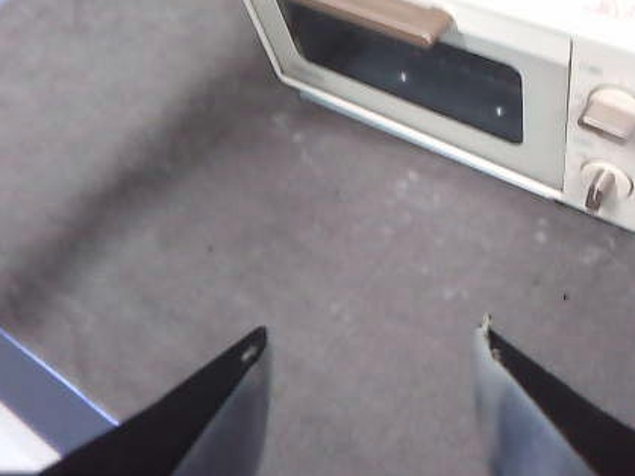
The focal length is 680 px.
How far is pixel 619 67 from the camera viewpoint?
36.7cm

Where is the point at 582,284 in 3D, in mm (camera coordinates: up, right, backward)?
(-35, 200, -505)

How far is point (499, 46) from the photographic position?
16.33 inches

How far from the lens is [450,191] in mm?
575

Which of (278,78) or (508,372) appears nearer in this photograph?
(508,372)

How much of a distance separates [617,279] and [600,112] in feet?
0.531

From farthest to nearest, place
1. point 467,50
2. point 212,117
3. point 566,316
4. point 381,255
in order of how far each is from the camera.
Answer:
point 212,117
point 381,255
point 566,316
point 467,50

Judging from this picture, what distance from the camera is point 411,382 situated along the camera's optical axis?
0.502m

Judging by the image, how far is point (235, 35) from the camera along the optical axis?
740 millimetres

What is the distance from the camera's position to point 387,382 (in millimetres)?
507

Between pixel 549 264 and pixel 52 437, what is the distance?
1.340 feet

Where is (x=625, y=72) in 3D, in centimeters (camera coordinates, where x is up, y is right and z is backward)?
(9.3, 17.1, -36.7)

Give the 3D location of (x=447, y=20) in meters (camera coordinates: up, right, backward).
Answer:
(0.136, 0.081, -0.417)

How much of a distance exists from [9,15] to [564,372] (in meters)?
0.752

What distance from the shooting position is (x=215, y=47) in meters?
0.737

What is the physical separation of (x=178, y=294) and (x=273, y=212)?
0.350 ft

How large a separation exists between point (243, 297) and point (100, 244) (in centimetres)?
15.6

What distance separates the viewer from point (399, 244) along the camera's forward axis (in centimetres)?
56.2

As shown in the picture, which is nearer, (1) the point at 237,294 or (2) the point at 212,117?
(1) the point at 237,294

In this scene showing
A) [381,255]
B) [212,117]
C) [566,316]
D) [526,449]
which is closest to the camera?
[526,449]

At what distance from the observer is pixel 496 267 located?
1.740 ft

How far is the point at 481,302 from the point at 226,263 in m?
0.219

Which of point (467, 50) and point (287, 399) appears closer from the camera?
point (467, 50)
